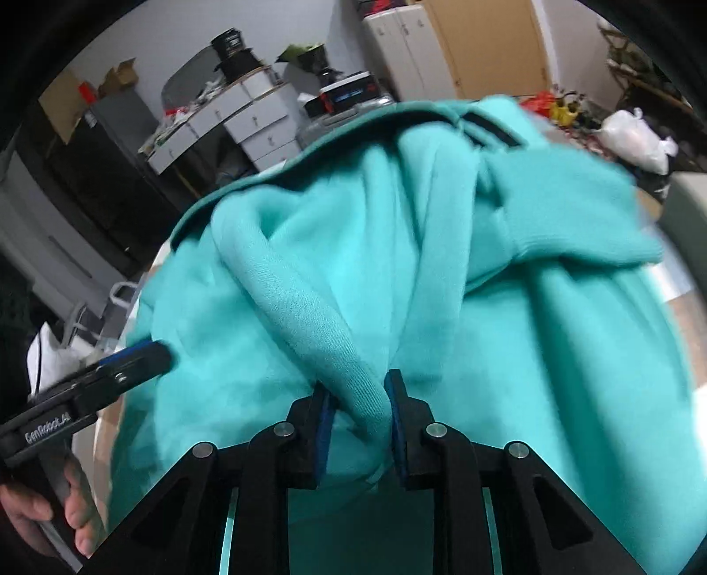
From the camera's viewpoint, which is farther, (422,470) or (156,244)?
(156,244)

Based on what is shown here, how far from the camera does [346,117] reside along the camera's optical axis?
91.8 centimetres

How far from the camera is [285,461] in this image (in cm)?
6.5

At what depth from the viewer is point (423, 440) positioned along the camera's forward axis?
7.1 centimetres

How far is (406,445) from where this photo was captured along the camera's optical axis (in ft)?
0.233

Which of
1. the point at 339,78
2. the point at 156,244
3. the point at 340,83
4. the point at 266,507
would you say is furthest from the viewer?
the point at 156,244

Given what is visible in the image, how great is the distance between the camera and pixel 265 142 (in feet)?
3.904

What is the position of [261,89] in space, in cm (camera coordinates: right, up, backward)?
(-48.1, 107.4, -96.6)

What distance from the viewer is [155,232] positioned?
158.9cm

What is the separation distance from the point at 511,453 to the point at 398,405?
1.64 inches

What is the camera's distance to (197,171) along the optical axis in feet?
4.940

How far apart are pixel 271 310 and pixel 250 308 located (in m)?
0.033

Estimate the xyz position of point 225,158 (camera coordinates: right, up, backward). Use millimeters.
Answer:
(-848, 944, -1401)

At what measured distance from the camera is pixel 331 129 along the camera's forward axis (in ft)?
3.168

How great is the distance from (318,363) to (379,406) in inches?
1.06

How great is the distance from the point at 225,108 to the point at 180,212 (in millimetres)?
798

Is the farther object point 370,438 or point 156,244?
point 156,244

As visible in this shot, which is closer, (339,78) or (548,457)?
(548,457)

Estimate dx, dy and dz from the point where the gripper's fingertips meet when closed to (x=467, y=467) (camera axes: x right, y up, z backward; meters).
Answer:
(0.027, -0.005, 0.072)

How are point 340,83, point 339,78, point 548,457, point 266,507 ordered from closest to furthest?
point 266,507 → point 548,457 → point 340,83 → point 339,78

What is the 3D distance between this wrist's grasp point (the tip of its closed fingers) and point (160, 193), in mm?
1917

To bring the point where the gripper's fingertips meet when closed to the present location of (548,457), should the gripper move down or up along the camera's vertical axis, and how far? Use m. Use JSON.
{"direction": "down", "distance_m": 0.026}

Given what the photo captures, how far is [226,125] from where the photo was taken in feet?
3.506

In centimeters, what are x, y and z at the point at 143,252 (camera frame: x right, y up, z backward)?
(-183.4, 46.1, -175.6)

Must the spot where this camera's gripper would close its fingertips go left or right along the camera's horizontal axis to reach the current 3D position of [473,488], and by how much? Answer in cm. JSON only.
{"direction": "right", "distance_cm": 2.6}

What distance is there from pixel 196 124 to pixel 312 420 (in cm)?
161.8
